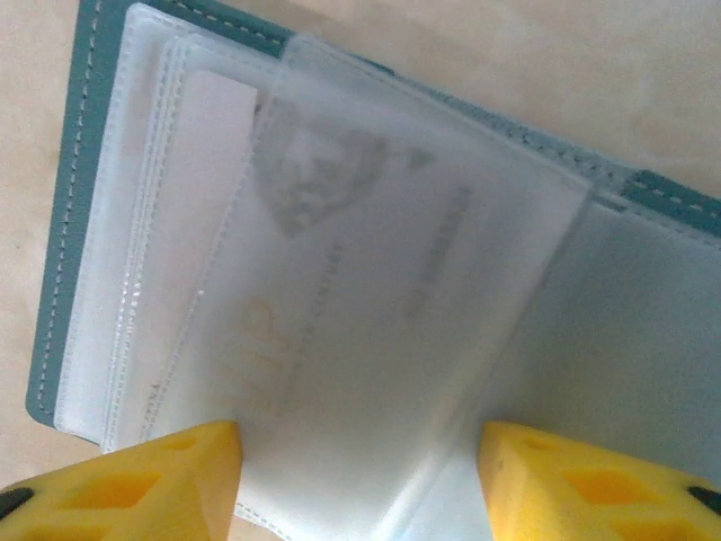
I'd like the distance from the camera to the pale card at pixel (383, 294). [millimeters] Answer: about 87mm
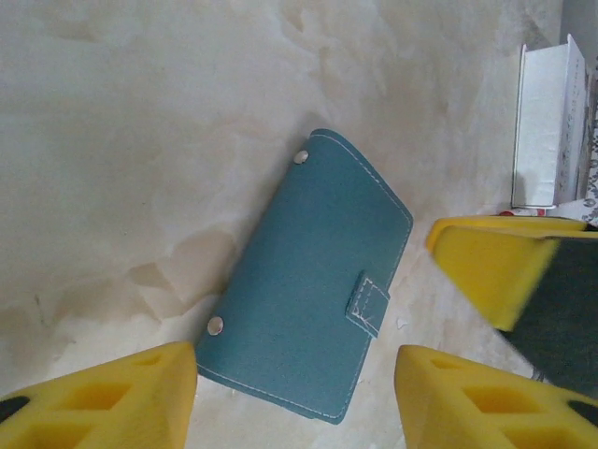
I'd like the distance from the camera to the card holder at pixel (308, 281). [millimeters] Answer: about 143mm
